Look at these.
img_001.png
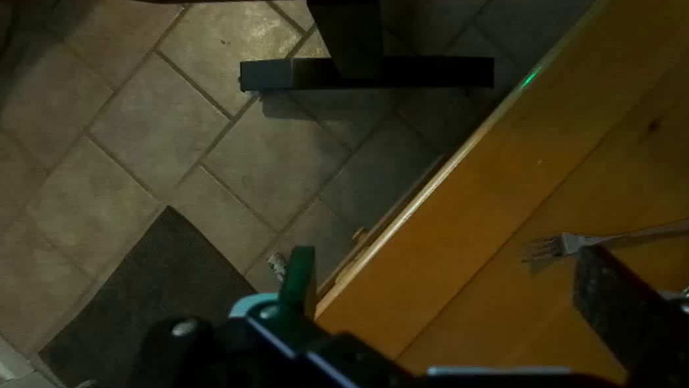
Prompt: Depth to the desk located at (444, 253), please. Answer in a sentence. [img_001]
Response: The distance from the camera to the desk located at (444, 253) is 454 mm.

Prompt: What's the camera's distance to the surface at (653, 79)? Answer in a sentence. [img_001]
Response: By my estimate, the surface at (653, 79) is 430 mm from the camera.

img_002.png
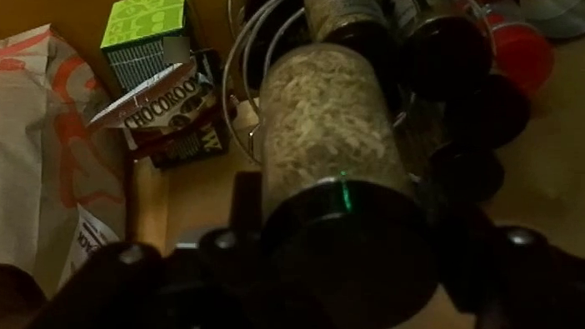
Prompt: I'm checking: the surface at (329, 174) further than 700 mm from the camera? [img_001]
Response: yes

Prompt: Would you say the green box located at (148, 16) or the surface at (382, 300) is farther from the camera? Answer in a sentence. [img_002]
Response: Given the green box located at (148, 16) and the surface at (382, 300), the farther one from the lens is the green box located at (148, 16).

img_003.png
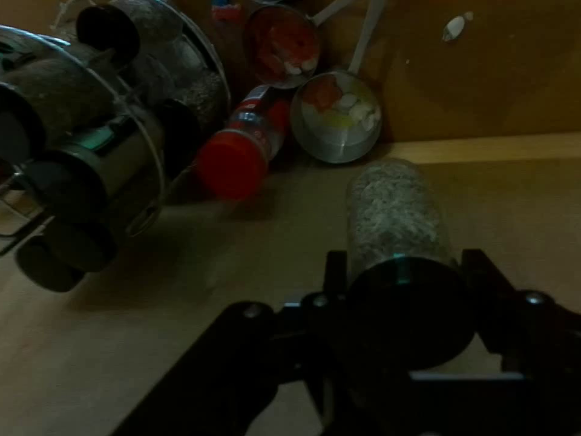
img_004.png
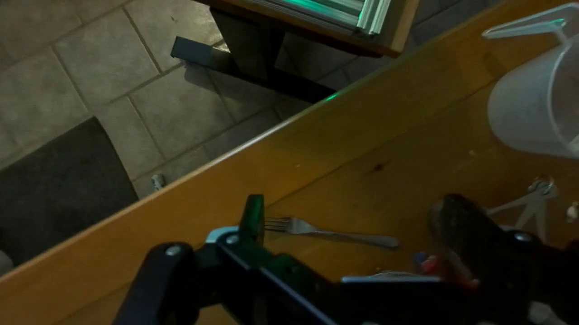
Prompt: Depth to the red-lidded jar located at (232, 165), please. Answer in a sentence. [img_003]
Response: The red-lidded jar located at (232, 165) has a depth from the camera of 367 mm.

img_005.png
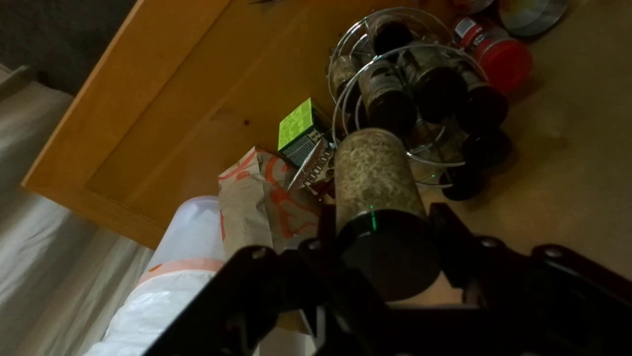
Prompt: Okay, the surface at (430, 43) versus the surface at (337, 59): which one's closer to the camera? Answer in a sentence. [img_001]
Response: Of the surface at (430, 43) and the surface at (337, 59), the lower depth value goes to the surface at (337, 59).

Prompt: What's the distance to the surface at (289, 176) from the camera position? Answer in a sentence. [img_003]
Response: The depth of the surface at (289, 176) is 441 mm.

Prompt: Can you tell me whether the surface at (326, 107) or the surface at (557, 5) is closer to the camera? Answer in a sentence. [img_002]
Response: Comparing the surface at (326, 107) and the surface at (557, 5), the smaller distance from the camera belongs to the surface at (326, 107).

